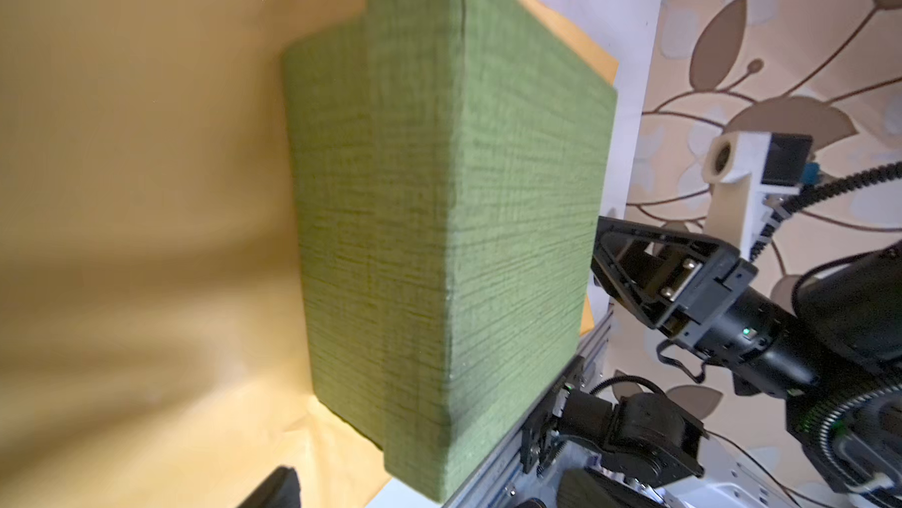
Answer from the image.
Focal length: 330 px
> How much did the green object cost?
Can't tell from the photo.
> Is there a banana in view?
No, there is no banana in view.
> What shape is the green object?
It is a rectangular block shape with flat sides.
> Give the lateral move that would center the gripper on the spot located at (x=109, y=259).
left: 3.3 inches
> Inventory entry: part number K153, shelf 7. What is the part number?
K153
